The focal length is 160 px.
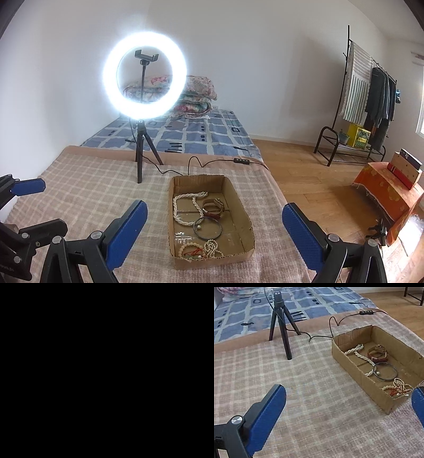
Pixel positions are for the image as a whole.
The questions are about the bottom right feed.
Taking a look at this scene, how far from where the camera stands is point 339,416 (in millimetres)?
351

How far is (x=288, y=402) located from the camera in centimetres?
38.7

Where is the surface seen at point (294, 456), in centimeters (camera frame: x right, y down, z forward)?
(-5.5, 17.0, 29.3)

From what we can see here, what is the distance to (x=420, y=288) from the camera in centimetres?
184.1

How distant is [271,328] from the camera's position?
0.536 metres

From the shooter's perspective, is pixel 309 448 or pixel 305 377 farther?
pixel 305 377

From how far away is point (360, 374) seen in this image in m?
0.361

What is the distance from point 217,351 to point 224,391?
0.709 ft

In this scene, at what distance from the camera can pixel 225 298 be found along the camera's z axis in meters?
0.957

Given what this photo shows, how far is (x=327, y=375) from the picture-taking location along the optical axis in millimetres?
437

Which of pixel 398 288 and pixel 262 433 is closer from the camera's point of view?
pixel 262 433

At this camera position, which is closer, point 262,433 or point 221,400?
point 262,433

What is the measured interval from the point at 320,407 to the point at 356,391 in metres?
0.097

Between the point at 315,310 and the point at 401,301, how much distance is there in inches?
55.53

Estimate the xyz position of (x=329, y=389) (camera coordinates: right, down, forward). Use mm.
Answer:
(24, 43, 405)

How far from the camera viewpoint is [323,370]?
45.2 cm

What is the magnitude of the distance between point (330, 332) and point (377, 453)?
0.444 m
